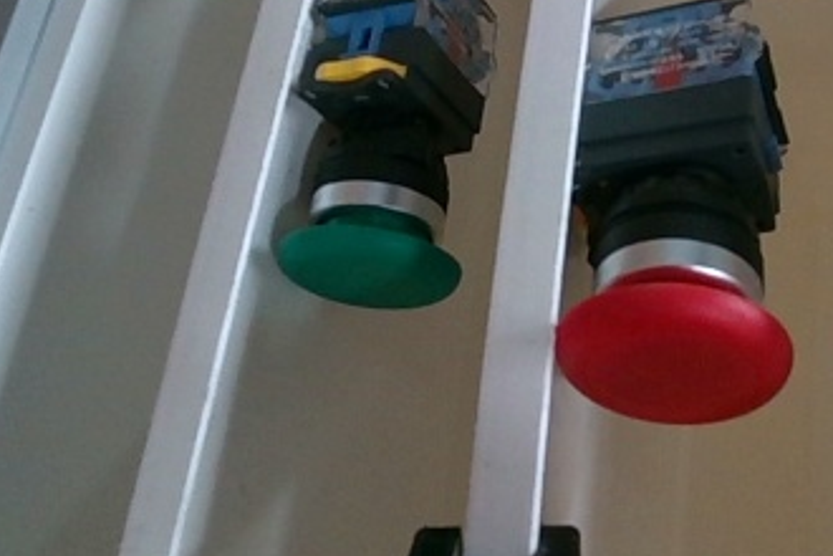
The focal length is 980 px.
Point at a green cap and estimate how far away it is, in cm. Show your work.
Pixel: (374, 256)
Edges: (278, 256), (450, 256)
Size in the image = 450 − 278 = 172 px
Actual size ≈ 3.4 cm
Distance = focal length × actual size ÷ size in the image = 980 × 3.4 ÷ 172 = 19.4 cm
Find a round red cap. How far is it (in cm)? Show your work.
Pixel: (665, 344)
Edges: (556, 346), (791, 346)
Size in the image = 791 − 556 = 235 px
Actual size ≈ 3.6 cm
Distance = focal length × actual size ÷ size in the image = 980 × 3.6 ÷ 235 = 15.0 cm
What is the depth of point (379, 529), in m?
0.222
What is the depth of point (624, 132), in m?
0.172
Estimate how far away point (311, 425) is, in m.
0.204
